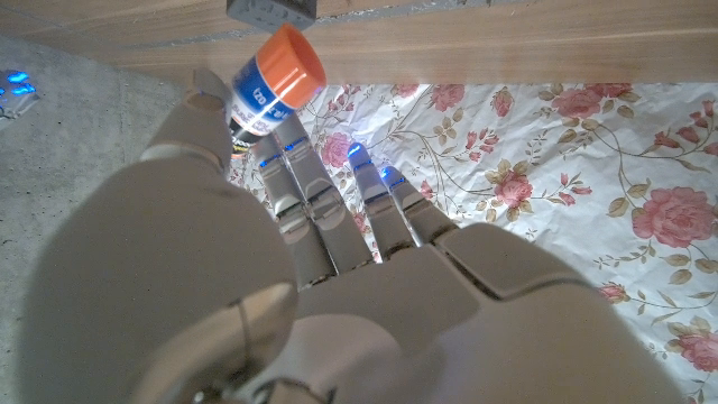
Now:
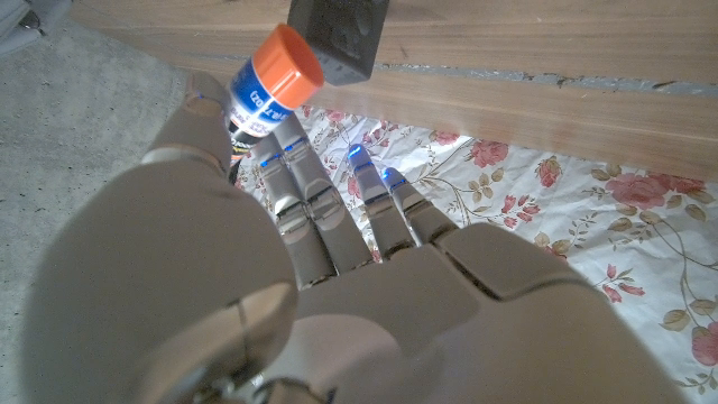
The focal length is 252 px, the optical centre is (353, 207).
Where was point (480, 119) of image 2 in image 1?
[433, 61]
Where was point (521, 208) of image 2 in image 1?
[482, 141]
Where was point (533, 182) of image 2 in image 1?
[490, 115]
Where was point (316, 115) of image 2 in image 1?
hidden
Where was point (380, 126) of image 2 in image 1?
[343, 91]
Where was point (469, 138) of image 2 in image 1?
[428, 86]
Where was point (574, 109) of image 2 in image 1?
[509, 29]
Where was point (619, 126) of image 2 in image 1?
[550, 39]
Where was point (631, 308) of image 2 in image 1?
[583, 206]
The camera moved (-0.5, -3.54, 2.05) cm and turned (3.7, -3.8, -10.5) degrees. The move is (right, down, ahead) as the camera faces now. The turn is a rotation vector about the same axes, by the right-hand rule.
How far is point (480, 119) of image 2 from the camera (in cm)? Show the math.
In image 1: (433, 61)
Lens distortion: small, but non-square pixels can throw off triangulation
Depth by eye: about 37.2 cm
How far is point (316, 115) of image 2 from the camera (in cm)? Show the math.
In image 1: hidden, so can't triangulate
Depth by eye: about 68.3 cm
